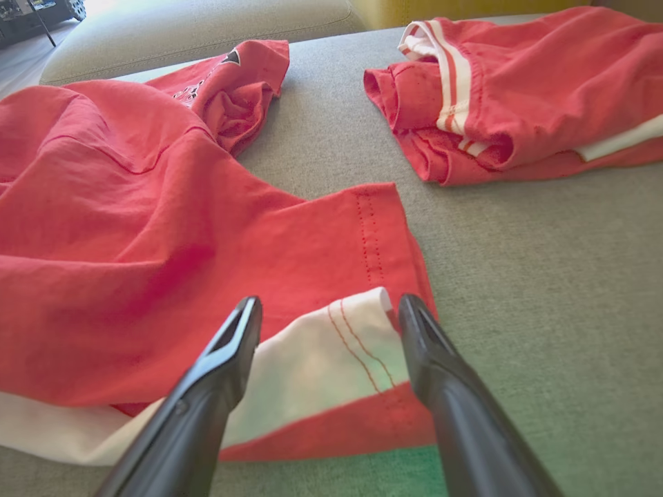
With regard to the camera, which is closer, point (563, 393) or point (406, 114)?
point (563, 393)

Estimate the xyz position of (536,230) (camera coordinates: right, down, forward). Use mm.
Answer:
(92, -8, 155)

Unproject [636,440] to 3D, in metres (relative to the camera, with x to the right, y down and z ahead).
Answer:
(0.098, 0.061, 0.107)

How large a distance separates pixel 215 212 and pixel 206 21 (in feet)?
1.85

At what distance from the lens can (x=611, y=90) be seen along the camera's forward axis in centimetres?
16.6

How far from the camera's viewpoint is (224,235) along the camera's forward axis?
146 mm

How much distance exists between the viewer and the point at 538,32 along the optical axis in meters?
0.22

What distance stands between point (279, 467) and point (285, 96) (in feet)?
0.77

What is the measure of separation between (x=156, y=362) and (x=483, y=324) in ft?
0.40

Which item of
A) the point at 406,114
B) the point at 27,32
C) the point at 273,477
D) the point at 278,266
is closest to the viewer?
the point at 273,477

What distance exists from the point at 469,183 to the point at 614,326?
0.09 meters

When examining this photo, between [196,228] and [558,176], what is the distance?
0.17 metres

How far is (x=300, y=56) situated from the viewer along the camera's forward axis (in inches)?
11.95

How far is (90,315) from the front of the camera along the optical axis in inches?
4.41

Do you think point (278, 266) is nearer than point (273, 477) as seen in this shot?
No

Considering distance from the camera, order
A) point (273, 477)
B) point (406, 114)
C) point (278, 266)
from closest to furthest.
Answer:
1. point (273, 477)
2. point (278, 266)
3. point (406, 114)

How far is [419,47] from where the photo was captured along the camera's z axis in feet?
0.73

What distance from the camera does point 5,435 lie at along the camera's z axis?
0.11m

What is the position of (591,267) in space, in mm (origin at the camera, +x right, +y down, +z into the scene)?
(107, 8, 142)

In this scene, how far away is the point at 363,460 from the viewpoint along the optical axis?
108 millimetres

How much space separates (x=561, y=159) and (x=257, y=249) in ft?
0.51

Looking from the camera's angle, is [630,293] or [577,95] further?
[577,95]

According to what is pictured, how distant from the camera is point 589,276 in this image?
13.9 centimetres
